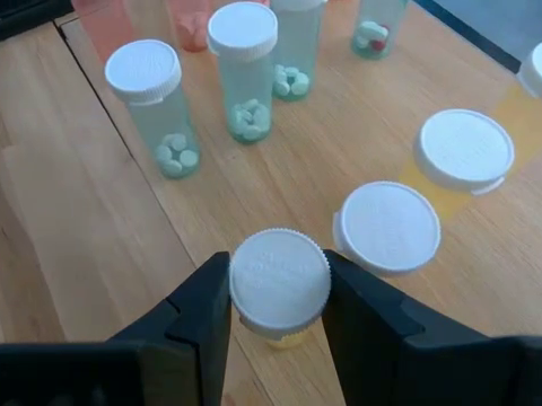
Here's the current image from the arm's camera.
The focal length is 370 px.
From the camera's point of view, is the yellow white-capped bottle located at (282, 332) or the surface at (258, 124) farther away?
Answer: The surface at (258, 124)
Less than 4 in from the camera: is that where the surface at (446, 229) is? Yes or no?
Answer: No
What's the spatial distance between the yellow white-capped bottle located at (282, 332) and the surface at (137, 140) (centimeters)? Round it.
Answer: About 14 cm
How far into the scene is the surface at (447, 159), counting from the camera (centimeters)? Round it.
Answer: About 11 cm
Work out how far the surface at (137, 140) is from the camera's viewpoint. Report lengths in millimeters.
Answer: About 184 mm
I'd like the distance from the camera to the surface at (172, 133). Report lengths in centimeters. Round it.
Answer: About 14 cm
